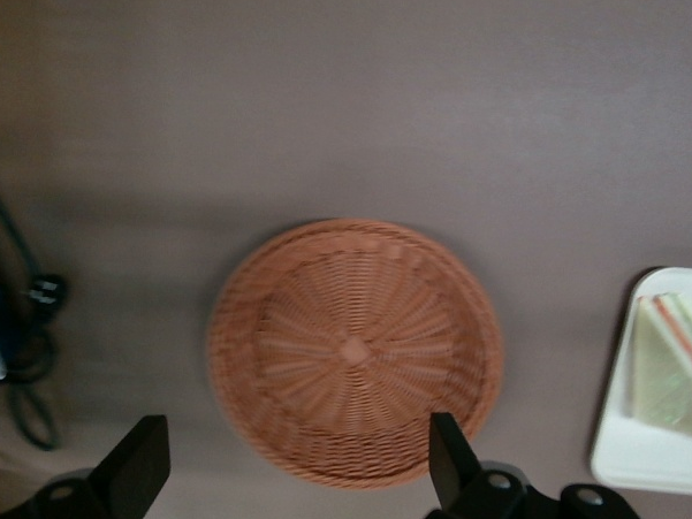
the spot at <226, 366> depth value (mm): 463
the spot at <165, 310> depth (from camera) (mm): 505
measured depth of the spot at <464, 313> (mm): 444
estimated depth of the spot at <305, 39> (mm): 429
